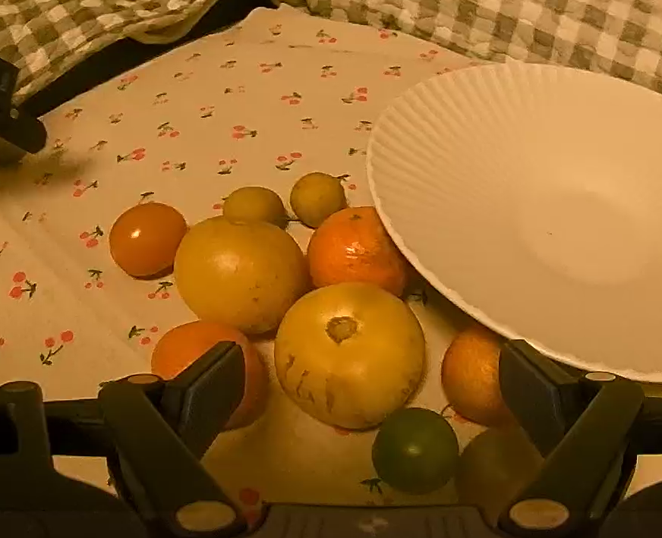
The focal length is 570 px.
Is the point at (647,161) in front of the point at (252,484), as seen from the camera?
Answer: No
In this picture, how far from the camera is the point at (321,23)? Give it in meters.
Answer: 0.404 m.
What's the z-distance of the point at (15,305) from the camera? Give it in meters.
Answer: That's 0.223 m.
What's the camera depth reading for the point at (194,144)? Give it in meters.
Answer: 0.306 m, roughly.
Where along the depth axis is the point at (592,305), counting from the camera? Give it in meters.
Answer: It's roughly 0.202 m from the lens.
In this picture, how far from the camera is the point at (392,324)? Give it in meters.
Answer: About 0.178 m from the camera.
